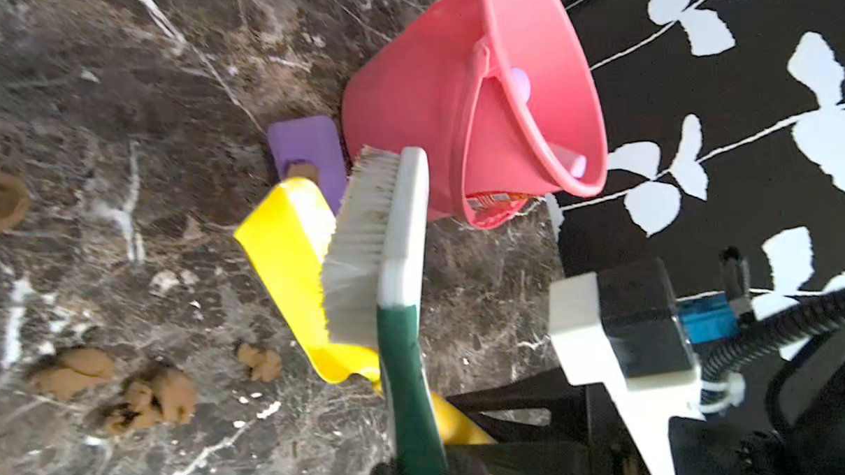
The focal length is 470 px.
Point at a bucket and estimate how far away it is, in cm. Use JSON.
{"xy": [477, 89], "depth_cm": 30.5}
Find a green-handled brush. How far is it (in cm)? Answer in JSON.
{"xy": [374, 260], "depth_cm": 13.1}
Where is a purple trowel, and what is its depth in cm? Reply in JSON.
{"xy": [304, 147], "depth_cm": 36.8}
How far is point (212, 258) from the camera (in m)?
0.31
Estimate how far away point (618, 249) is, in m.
0.77
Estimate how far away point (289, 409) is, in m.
0.32
